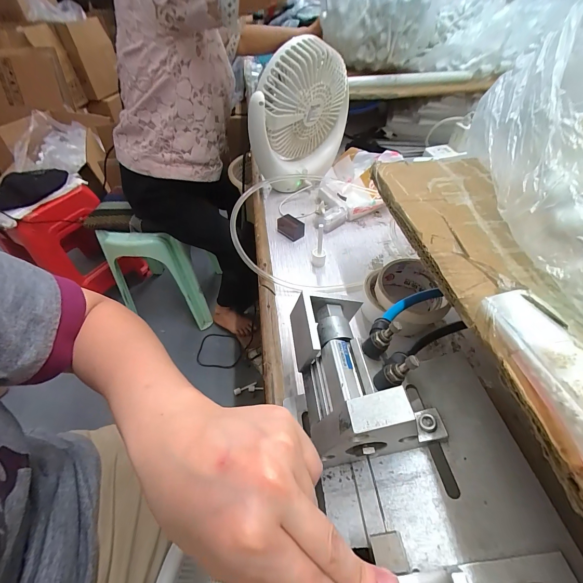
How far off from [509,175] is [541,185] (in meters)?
0.034

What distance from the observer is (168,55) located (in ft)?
2.107

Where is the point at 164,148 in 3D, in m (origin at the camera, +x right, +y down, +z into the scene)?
(-0.322, -0.364, 0.753)

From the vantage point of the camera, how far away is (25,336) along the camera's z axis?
0.215 metres

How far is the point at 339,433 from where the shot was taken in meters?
0.183

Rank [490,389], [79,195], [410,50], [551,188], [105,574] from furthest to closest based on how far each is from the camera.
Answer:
[79,195]
[410,50]
[105,574]
[490,389]
[551,188]

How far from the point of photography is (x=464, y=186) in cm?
28.2

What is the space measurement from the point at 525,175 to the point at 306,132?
37.3 centimetres

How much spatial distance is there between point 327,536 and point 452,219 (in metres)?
0.232

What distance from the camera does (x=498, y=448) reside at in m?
0.200

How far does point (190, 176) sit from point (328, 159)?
1.379ft

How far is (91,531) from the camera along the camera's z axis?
0.942 ft

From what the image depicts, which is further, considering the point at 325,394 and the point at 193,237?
the point at 193,237

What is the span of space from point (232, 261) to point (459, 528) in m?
0.819

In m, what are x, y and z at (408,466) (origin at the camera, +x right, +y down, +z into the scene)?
(0.083, 0.124, 0.209)

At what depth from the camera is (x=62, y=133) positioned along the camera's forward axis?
160.2 cm

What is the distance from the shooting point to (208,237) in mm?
903

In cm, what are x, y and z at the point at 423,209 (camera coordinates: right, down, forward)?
(11.5, -7.1, 25.7)

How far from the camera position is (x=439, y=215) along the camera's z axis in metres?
0.245

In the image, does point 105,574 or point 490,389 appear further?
point 105,574

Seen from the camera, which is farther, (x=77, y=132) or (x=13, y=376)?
(x=77, y=132)

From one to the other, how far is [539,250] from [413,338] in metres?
0.172

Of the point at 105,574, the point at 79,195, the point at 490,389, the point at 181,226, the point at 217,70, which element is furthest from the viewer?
the point at 79,195
